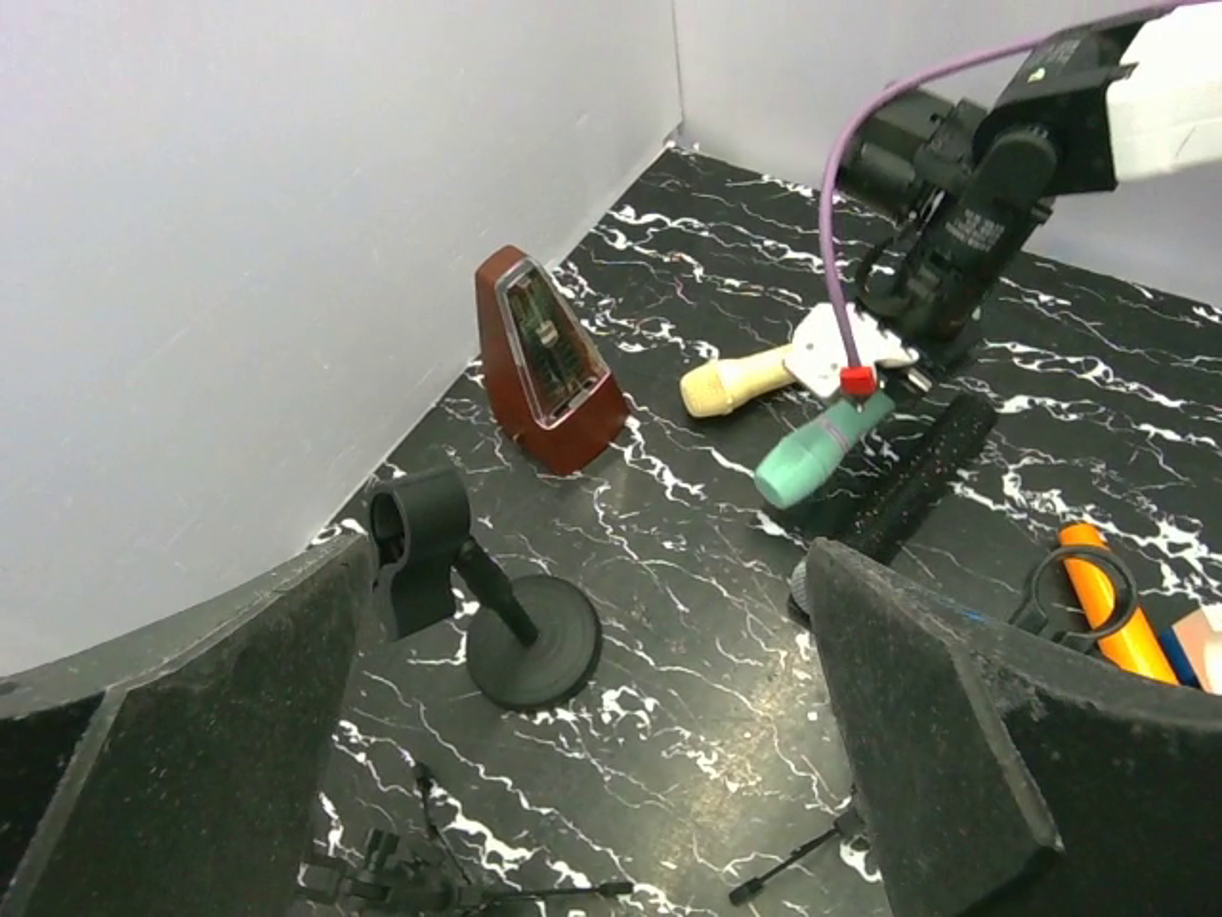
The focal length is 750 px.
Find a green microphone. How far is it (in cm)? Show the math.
Position in the image: (804, 459)
Edge pixels: (804, 425), (841, 462)
Size in pixels = √((841 − 804)² + (462 − 425)²) = 52 px
Physical size ≈ 3.9 cm
Depth = focal length × physical size / size in pixels = 750 × 3.9 / 52 = 56.2 cm
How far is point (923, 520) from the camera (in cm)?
59.9
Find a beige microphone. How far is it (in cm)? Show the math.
Position in the image: (718, 386)
Edge pixels: (734, 359), (743, 404)
Size in pixels = √((743 − 734)² + (404 − 359)²) = 46 px
Physical size ≈ 4.0 cm
Depth = focal length × physical size / size in pixels = 750 × 4.0 / 46 = 65.2 cm
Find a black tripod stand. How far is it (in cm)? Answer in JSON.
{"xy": [379, 887], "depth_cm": 34.8}
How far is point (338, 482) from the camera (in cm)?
69.0
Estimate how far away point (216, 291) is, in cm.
52.1
